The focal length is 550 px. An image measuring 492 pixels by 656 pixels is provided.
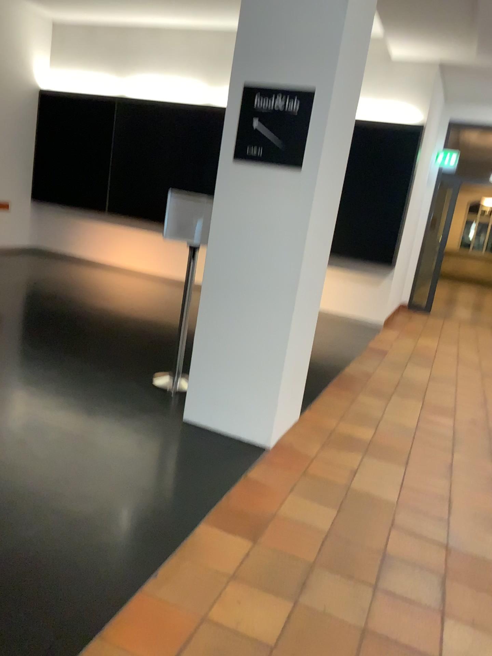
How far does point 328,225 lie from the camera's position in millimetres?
3254

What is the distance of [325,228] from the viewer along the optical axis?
10.4ft

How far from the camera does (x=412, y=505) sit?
2666 millimetres

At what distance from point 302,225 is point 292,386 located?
100 centimetres

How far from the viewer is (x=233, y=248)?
310cm

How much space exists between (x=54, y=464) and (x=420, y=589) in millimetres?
1661

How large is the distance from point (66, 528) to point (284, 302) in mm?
1581

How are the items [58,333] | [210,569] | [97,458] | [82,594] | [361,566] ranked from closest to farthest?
[82,594] → [210,569] → [361,566] → [97,458] → [58,333]

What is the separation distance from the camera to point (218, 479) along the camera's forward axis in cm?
263

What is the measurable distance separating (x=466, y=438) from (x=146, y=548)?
2.40 meters

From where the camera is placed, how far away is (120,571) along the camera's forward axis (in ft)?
6.29

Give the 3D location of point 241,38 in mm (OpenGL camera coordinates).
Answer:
(-22, 1502, -2904)

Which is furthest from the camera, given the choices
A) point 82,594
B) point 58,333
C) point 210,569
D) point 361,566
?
point 58,333

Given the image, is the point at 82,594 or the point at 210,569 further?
the point at 210,569

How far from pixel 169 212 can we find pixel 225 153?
909 mm

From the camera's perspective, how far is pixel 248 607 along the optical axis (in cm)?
184

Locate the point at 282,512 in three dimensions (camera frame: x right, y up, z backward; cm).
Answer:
(16, -85, -243)

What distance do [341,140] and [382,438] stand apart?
71.5 inches

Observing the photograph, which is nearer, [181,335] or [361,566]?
[361,566]

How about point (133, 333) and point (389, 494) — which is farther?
point (133, 333)

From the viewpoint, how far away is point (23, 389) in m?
3.30

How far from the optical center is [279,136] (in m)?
2.90

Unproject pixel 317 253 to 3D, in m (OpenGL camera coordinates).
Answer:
(0.41, 0.38, -3.07)
